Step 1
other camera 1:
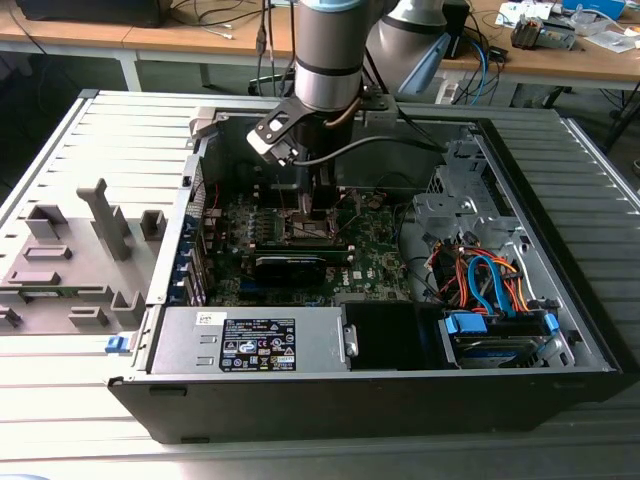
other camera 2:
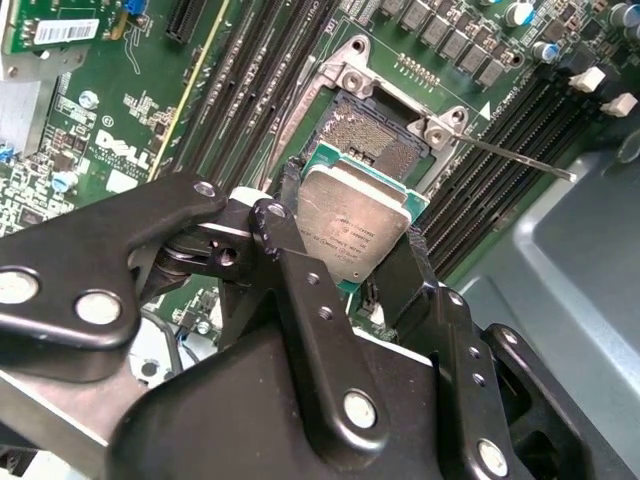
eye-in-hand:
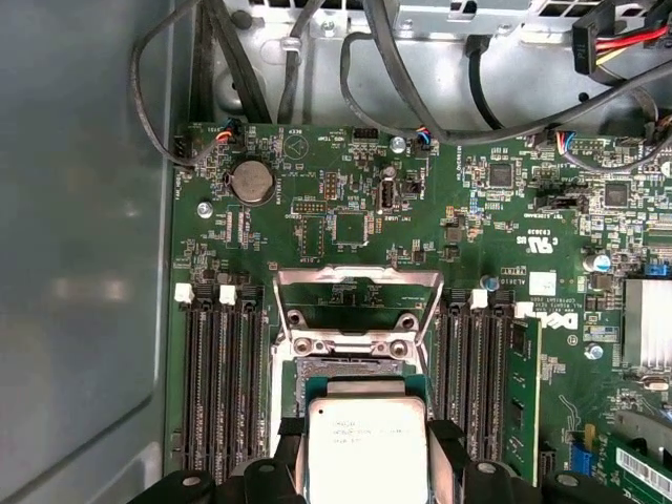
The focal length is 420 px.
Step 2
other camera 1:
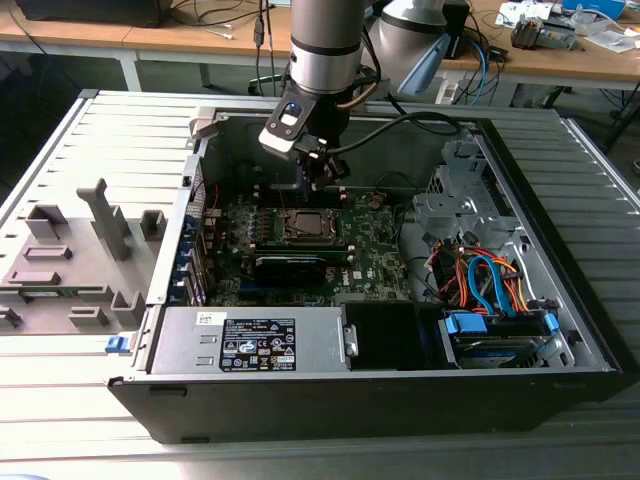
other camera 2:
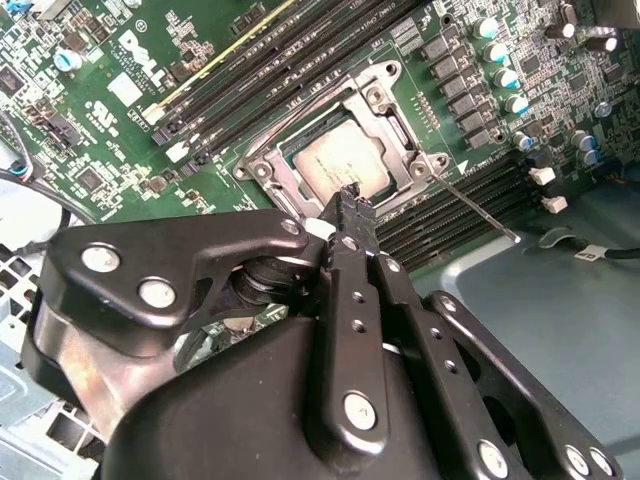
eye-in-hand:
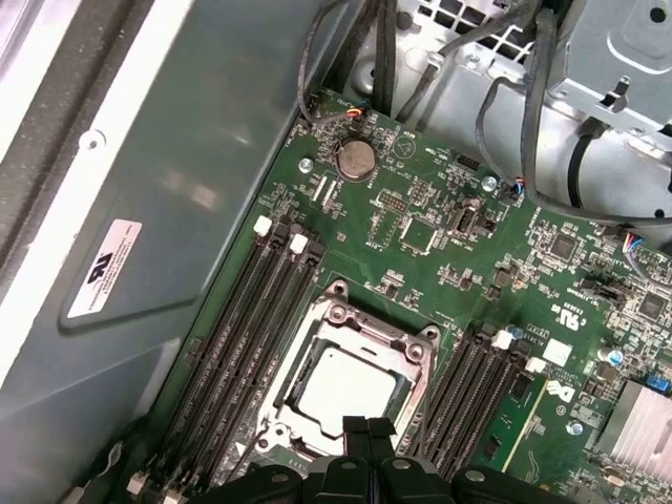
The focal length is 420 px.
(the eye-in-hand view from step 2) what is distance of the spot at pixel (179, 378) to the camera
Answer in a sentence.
By my estimate, the spot at pixel (179, 378) is 22.7 cm from the camera.
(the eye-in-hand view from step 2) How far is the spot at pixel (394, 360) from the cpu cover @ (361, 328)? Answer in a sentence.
A string stretched from the spot at pixel (394, 360) to the cpu cover @ (361, 328) would measure 2.4 cm.
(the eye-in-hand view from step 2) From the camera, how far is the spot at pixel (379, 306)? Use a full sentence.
The distance between the camera and the spot at pixel (379, 306) comes out to 22.7 cm.
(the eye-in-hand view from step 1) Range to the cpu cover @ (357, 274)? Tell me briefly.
The cpu cover @ (357, 274) sits 20.2 cm from the camera.
